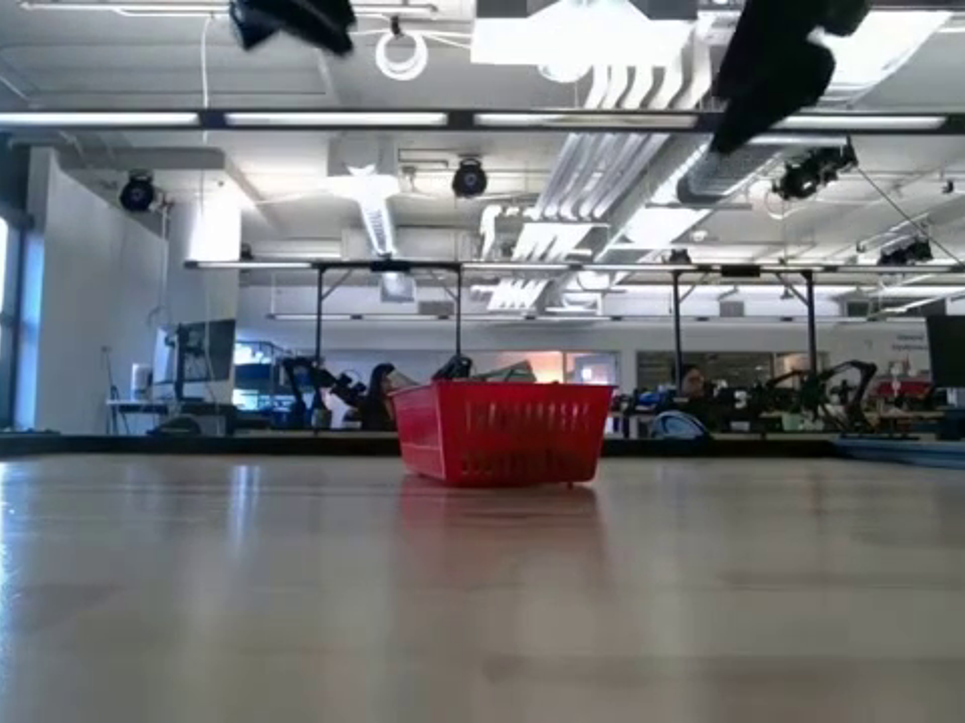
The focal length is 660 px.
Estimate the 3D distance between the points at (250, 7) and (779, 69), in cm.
34.6
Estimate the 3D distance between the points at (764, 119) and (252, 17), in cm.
34.0
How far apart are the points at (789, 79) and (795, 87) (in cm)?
0.9
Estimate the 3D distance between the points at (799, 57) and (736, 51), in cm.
12.7
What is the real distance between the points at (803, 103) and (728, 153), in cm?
5.8
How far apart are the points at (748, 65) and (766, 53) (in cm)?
0.9
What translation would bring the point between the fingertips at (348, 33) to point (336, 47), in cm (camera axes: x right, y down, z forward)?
-0.9, 0.2, 1.4
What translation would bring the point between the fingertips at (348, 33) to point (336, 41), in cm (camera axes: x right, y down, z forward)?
-0.9, -0.2, 1.4
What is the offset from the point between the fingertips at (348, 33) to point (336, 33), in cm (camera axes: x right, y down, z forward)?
-0.9, -0.8, 1.5
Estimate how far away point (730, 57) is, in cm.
34.4
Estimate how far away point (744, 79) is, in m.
0.34
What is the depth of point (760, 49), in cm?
33.8
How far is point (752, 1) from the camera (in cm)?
33.6
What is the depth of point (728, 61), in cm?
34.5
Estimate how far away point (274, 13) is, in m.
0.41
